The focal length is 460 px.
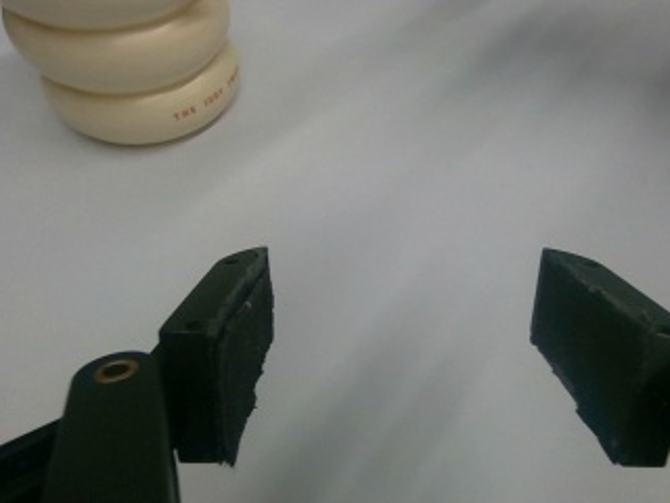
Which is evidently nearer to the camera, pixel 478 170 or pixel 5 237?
pixel 5 237

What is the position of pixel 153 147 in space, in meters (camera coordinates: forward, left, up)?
(0.255, 0.099, 0.057)

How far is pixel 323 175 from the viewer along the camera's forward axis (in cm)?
24.9

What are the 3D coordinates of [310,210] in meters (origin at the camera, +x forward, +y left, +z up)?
(0.235, 0.012, 0.021)

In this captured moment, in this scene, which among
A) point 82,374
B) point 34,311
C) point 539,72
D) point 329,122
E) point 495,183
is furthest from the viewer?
point 539,72

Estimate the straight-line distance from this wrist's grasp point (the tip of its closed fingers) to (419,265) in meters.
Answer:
0.11

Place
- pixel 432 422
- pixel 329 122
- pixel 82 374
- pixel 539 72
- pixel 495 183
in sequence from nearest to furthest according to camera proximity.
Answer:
pixel 82 374 < pixel 432 422 < pixel 495 183 < pixel 329 122 < pixel 539 72

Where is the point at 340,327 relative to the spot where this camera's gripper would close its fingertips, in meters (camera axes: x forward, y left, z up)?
(0.088, 0.014, -0.026)

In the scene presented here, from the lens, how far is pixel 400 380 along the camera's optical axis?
188 millimetres

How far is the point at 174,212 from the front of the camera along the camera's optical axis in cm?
23.2

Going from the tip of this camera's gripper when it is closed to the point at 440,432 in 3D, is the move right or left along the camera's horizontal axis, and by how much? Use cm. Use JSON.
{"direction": "right", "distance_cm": 2.5}

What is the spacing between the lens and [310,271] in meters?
0.21

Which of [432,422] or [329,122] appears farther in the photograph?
[329,122]

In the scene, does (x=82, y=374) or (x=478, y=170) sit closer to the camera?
(x=82, y=374)

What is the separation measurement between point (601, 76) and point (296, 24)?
22.1 cm

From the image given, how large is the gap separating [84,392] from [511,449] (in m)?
0.16

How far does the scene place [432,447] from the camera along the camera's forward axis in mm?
174

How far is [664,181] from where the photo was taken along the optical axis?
0.26 m

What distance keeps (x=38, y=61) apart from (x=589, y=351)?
24.9 cm

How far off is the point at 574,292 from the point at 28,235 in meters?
0.23

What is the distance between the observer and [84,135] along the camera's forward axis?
259mm

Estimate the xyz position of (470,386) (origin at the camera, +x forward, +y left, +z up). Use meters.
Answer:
(0.187, -0.057, -0.057)

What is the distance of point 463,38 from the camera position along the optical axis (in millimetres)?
327

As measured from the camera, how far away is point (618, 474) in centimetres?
16.9

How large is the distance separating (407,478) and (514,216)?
5.62 inches

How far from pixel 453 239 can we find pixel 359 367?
83mm

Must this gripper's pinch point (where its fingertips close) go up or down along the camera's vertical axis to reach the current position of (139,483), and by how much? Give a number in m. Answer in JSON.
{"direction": "down", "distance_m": 0.017}
